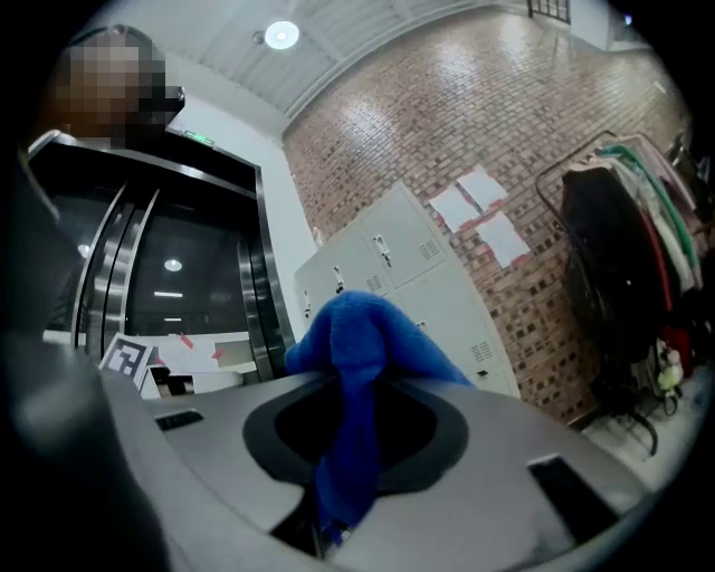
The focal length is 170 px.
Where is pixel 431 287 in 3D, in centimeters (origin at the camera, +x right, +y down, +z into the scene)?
(28.9, 1.6, 63.8)

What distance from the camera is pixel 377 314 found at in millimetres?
90

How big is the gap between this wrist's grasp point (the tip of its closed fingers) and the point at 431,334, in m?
0.610

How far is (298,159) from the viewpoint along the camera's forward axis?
6.840 feet

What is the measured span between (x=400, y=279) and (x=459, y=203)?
722 mm

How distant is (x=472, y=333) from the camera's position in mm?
539

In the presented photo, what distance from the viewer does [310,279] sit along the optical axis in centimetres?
102.3

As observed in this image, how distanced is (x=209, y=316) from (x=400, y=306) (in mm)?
1023

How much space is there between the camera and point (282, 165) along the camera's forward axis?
2.097 m

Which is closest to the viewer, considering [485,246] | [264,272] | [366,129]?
[485,246]

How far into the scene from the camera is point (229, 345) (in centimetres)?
77.0

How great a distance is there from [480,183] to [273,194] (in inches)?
71.99

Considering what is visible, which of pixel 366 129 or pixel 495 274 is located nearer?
pixel 495 274

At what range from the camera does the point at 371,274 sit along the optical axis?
793mm

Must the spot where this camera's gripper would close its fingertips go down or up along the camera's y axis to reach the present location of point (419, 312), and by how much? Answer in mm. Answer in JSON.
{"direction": "down", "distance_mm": 63}

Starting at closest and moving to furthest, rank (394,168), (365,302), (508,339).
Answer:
(365,302), (508,339), (394,168)

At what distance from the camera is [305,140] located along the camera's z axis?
2080 mm

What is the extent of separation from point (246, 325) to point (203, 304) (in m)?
0.282

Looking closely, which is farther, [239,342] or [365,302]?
[239,342]

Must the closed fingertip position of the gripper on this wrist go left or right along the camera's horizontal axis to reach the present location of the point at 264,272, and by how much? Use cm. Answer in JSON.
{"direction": "left", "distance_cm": 60.8}

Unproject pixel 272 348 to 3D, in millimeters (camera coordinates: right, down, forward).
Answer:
(-520, 386, 909)

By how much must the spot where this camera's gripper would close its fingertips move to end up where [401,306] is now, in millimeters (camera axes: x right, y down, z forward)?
(188, 45, 594)

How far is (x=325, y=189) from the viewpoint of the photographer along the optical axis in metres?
1.651

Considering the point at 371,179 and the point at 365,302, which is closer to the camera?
the point at 365,302

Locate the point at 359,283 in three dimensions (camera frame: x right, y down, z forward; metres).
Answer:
(0.001, -0.002, 0.825)

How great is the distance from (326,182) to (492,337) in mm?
1919

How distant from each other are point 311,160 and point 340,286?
6.558 feet
